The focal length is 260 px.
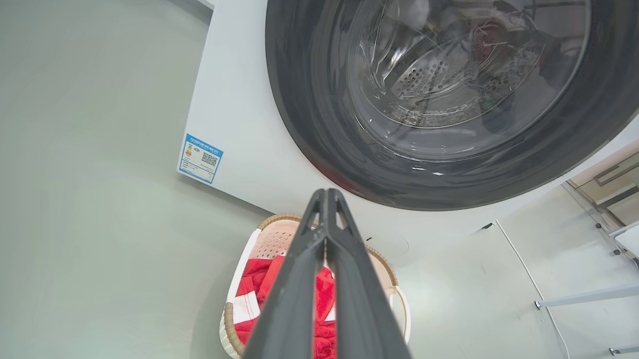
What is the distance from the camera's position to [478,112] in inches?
16.48

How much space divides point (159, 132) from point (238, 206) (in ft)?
0.869

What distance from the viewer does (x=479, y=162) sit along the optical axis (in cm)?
43.1

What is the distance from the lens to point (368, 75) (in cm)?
38.5

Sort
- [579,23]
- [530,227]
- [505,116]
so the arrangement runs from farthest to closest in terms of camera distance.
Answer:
[530,227] > [505,116] > [579,23]

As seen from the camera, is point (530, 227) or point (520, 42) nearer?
point (520, 42)

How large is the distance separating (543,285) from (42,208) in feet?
5.886

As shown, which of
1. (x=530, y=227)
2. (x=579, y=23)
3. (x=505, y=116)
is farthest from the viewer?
(x=530, y=227)

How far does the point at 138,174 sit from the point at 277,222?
32.6 centimetres

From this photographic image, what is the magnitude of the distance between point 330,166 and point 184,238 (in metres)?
0.325

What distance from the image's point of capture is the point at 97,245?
1.379ft

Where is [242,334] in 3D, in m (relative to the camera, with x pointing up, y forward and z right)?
(-0.231, 0.370, -0.114)

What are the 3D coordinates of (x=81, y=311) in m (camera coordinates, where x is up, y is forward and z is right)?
(-0.194, 0.355, -0.350)

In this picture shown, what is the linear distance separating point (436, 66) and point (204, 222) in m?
0.521

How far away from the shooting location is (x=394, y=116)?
420 mm

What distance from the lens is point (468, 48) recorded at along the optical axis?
36.1cm

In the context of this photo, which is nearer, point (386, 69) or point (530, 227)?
point (386, 69)

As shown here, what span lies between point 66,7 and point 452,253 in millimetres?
1497

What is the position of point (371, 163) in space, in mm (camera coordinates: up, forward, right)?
(27, 433, 89)

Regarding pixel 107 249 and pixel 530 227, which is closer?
pixel 107 249

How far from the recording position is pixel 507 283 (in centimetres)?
106.4

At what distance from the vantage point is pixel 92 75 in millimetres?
621

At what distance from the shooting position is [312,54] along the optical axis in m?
0.340
